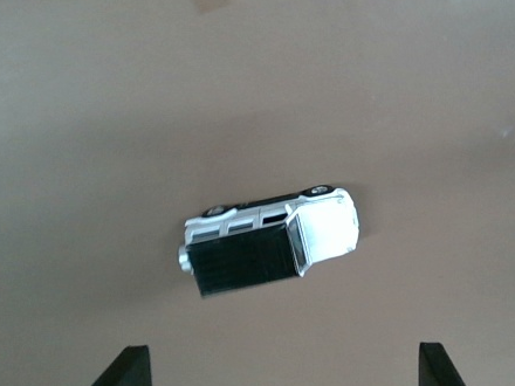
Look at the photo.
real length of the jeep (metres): 0.133
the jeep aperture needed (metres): 0.063
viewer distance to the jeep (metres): 0.314
